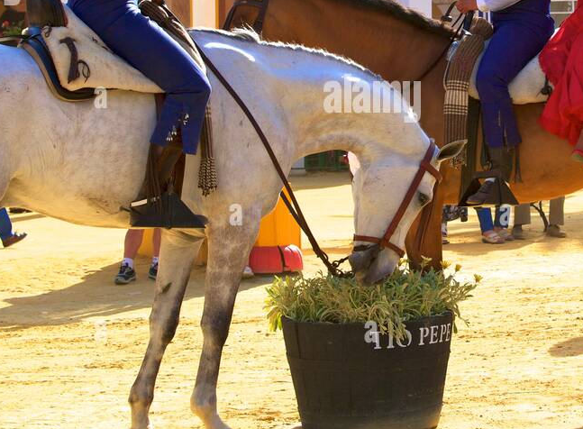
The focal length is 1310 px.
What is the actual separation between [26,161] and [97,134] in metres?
0.35

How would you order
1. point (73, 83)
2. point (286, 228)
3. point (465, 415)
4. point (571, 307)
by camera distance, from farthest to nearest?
point (286, 228), point (571, 307), point (465, 415), point (73, 83)

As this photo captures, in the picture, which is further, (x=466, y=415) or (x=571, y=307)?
(x=571, y=307)

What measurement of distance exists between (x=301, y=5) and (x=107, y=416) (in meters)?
2.65

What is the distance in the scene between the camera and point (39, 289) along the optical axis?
13.1 m

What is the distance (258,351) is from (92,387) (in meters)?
1.48

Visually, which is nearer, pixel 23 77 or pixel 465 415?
pixel 23 77

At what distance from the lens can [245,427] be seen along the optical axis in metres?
7.16

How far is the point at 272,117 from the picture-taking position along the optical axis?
21.6 ft

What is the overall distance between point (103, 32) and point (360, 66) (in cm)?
145

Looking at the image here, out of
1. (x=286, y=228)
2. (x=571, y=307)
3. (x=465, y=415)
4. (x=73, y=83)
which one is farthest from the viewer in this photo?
(x=286, y=228)

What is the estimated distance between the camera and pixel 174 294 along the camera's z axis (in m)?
6.84

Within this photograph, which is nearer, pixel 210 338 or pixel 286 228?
pixel 210 338

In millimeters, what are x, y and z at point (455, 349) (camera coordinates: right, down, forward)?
(1165, 957, 9304)

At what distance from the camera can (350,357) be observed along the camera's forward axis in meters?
6.62

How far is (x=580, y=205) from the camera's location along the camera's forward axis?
19481 mm

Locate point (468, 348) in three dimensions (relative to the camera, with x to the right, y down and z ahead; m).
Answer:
(1.25, 0.95, 9.30)

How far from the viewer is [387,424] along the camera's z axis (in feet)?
22.1

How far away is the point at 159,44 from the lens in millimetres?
6202

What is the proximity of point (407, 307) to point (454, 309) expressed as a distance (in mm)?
419

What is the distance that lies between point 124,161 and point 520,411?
8.88 feet

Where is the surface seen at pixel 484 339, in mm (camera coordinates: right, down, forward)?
(1420, 919, 9631)

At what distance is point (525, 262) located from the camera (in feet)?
45.4
